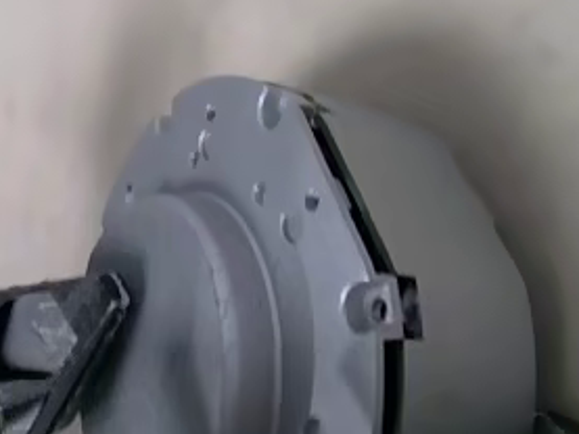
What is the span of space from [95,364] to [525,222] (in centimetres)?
7.0

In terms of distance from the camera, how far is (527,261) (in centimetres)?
11.1

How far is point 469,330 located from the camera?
3.78 inches

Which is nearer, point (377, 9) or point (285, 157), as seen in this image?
point (285, 157)

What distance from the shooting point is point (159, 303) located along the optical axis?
0.120 meters

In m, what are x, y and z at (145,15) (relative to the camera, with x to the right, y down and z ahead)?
(-0.038, -0.053, 0.220)

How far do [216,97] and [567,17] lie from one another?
0.048m

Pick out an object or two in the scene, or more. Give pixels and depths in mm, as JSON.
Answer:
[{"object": "lid", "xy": [233, 378], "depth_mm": 100}]

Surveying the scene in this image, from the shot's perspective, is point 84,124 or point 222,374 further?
point 84,124

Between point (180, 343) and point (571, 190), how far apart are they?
0.054m

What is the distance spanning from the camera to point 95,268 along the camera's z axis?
14.8cm

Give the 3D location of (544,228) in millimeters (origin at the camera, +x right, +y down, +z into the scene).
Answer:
(32, 2, 111)

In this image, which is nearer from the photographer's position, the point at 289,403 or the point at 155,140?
the point at 289,403

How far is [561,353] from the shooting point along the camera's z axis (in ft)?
0.345

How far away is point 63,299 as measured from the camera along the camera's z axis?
0.425ft

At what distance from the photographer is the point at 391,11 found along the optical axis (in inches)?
5.68

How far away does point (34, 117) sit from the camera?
0.274 metres
